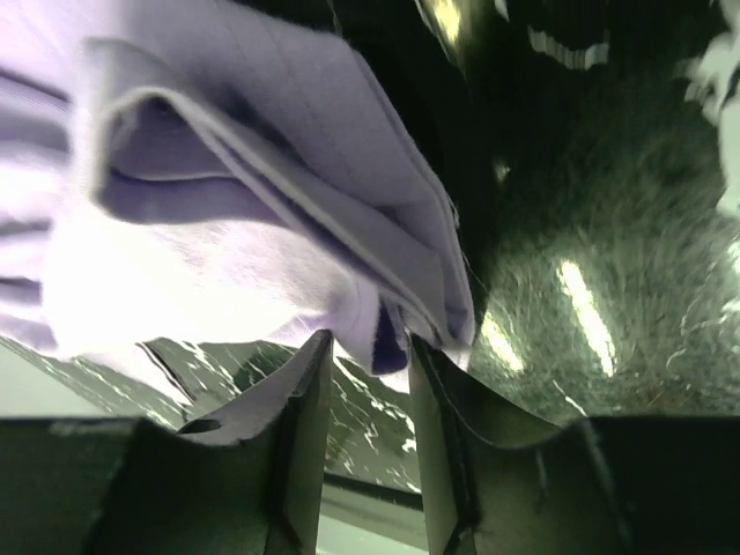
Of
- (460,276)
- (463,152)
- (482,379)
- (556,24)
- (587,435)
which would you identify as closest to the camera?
(587,435)

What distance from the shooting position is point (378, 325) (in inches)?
5.84

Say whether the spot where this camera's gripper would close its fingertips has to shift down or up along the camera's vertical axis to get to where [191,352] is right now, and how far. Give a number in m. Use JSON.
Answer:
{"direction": "down", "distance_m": 0.027}

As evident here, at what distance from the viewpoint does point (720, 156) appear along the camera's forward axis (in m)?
0.082

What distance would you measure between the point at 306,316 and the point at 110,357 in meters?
0.312

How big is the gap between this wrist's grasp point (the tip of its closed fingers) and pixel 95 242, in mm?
100

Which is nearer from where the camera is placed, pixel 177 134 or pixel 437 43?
pixel 437 43

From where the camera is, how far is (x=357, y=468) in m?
0.345

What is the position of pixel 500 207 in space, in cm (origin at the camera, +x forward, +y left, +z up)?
(11.1, -3.1, 1.8)

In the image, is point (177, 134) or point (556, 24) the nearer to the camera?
point (556, 24)

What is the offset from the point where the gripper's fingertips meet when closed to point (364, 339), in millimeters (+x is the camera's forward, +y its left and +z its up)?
(6, 2, 0)

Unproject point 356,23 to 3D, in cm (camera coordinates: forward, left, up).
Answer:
(9.2, 0.4, 5.3)

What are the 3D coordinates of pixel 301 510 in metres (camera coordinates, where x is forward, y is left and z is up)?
(0.085, 0.014, -0.043)

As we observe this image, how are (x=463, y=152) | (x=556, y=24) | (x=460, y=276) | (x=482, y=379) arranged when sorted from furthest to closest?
(x=482, y=379) > (x=460, y=276) > (x=463, y=152) > (x=556, y=24)

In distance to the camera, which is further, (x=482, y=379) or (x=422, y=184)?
(x=482, y=379)

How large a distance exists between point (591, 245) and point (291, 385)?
77 mm

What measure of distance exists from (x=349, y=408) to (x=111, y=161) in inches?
7.22

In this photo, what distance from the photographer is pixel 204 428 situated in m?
0.072

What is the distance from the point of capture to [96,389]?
1.911ft

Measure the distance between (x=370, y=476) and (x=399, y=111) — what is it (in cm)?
31.0

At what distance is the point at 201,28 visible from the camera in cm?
9.9

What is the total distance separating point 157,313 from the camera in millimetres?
205

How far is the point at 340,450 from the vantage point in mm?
327

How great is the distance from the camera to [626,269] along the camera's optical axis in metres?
0.109

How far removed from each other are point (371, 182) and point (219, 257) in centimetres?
6.3

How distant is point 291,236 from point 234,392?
23.0 cm

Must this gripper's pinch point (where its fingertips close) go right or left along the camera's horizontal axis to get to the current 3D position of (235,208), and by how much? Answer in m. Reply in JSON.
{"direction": "left", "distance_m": 0.036}
